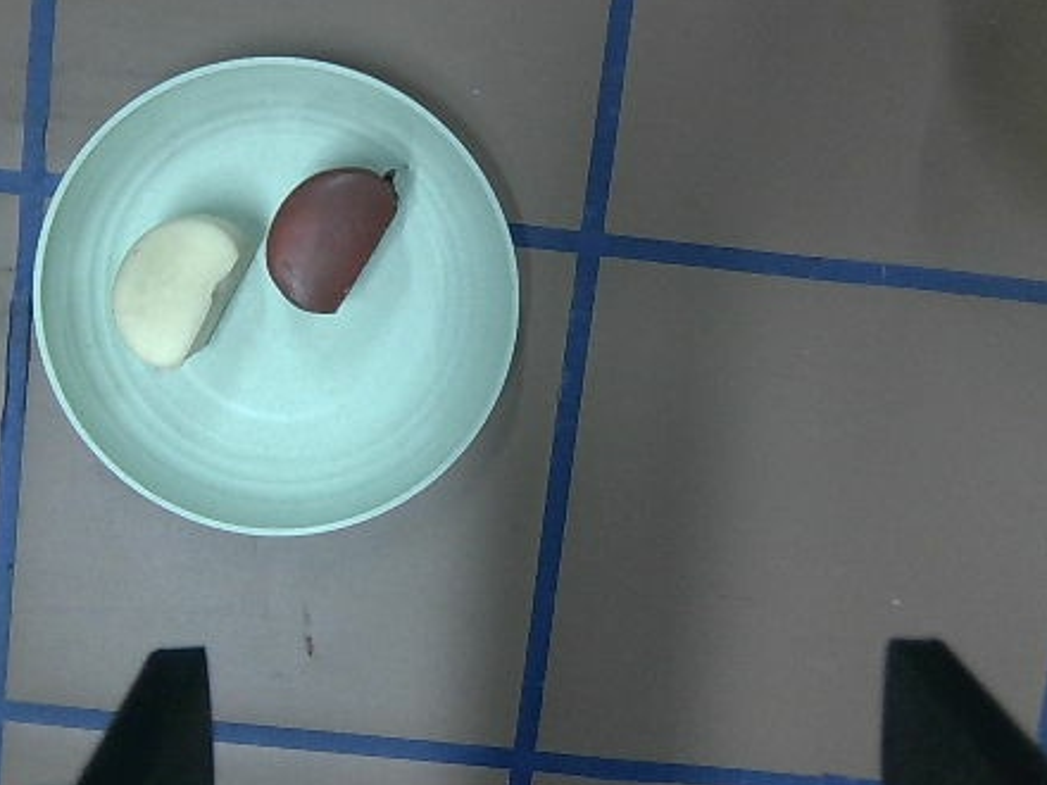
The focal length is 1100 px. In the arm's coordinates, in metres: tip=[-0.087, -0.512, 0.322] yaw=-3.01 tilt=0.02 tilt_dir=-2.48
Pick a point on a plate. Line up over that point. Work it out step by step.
Plate: at (305, 450)
Spot straight below the gripper: (470, 339)
Error right in the image ≈ -0.072 m
Error up in the image ≈ -0.049 m
Image right, in the arm's axes = (cos(yaw), sin(yaw)) = (cos(-3.01), sin(-3.01)) = (-0.991, -0.131)
Image up, in the arm's axes = (-sin(yaw), cos(yaw)) = (0.131, -0.991)
Move = error right * image right + error up * image up = -0.072 * (-0.991, -0.131) + (-0.049) * (0.131, -0.991) = (0.065, 0.058) m
New position = tip + move = (-0.087, -0.512) + (0.065, 0.058) = (-0.022, -0.454) m
Distance to move = sqrt(0.065^2 + 0.058^2) = 0.087 m
Already lined up (within 0.02 m)? 0.087 >= 0.02, so no
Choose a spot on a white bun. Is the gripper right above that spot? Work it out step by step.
White bun: at (177, 291)
Spot straight below the gripper: (470, 339)
Error right in the image ≈ -0.117 m
Error up in the image ≈ 0.026 m
Image right, in the arm's axes = (cos(yaw), sin(yaw)) = (cos(-3.01), sin(-3.01)) = (-0.991, -0.131)
Image up, in the arm's axes = (-sin(yaw), cos(yaw)) = (0.131, -0.991)
Move = error right * image right + error up * image up = -0.117 * (-0.991, -0.131) + 0.026 * (0.131, -0.991) = (0.119, -0.010) m
New position = tip + move = (-0.087, -0.512) + (0.119, -0.010) = (0.032, -0.522) m
Distance to move = sqrt(0.119^2 + (-0.010)^2) = 0.119 m
Lined up (within 0.02 m)? 0.119 >= 0.02, so no
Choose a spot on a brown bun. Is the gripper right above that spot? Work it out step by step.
Brown bun: at (322, 236)
Spot straight below the gripper: (470, 339)
Error right in the image ≈ -0.059 m
Error up in the image ≈ 0.047 m
Image right, in the arm's axes = (cos(yaw), sin(yaw)) = (cos(-3.01), sin(-3.01)) = (-0.991, -0.131)
Image up, in the arm's axes = (-sin(yaw), cos(yaw)) = (0.131, -0.991)
Move = error right * image right + error up * image up = -0.059 * (-0.991, -0.131) + 0.047 * (0.131, -0.991) = (0.065, -0.039) m
New position = tip + move = (-0.087, -0.512) + (0.065, -0.039) = (-0.022, -0.551) m
Distance to move = sqrt(0.065^2 + (-0.039)^2) = 0.076 m
Lined up (within 0.02 m)? 0.076 >= 0.02, so no
